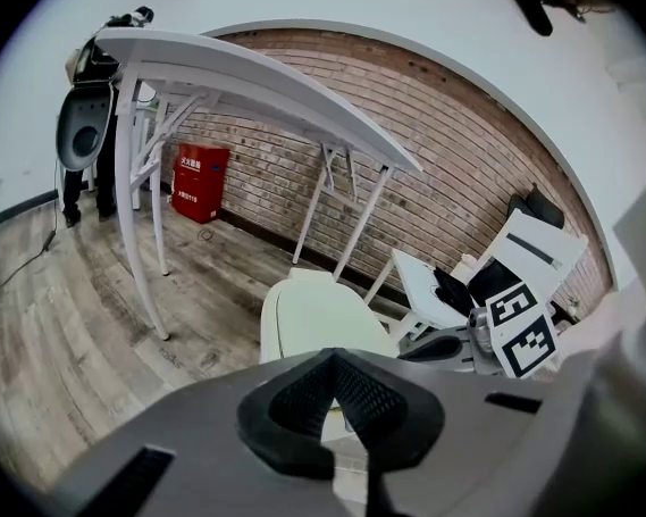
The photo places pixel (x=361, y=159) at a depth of 33.5 in.
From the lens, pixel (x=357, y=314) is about 13.1 in away.
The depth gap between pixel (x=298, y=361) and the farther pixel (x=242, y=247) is 38.1 in.
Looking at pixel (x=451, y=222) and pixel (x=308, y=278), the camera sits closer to pixel (x=308, y=278).
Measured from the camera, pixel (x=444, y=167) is 29.2 in away.
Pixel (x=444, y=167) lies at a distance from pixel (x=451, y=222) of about 12.3 in.
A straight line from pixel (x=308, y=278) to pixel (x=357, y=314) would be 5.1 in long.
